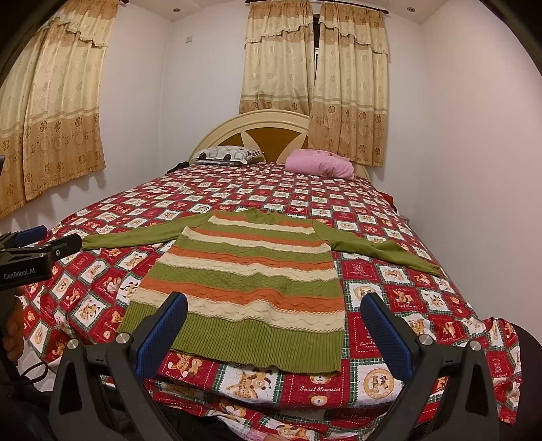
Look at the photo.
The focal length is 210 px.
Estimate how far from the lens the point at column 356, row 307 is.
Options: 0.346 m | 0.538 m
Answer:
0.346 m
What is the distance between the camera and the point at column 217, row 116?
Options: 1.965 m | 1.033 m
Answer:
1.965 m
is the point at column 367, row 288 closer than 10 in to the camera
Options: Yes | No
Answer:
No
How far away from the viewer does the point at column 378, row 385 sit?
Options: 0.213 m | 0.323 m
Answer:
0.213 m
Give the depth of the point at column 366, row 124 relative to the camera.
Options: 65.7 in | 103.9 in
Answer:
65.7 in
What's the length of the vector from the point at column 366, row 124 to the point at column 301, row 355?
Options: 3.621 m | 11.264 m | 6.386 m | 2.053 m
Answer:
2.053 m
